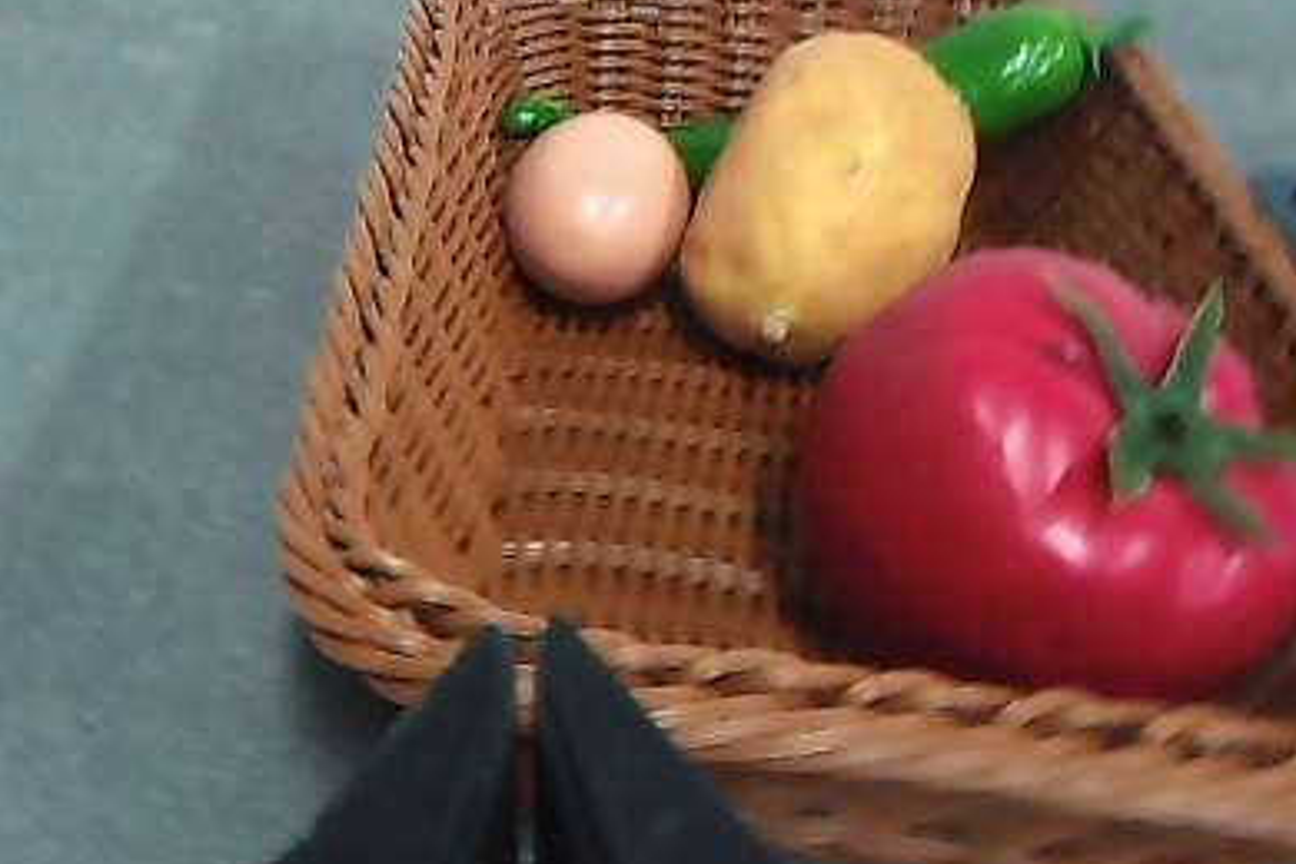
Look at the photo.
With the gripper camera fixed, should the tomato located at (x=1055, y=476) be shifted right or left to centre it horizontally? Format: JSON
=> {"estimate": "left"}
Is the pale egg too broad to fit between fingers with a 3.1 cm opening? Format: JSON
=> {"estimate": true}
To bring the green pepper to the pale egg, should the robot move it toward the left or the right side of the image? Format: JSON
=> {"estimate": "left"}
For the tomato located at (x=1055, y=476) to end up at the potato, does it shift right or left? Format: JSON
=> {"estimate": "left"}
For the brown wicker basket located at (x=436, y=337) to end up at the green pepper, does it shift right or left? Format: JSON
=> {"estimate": "right"}
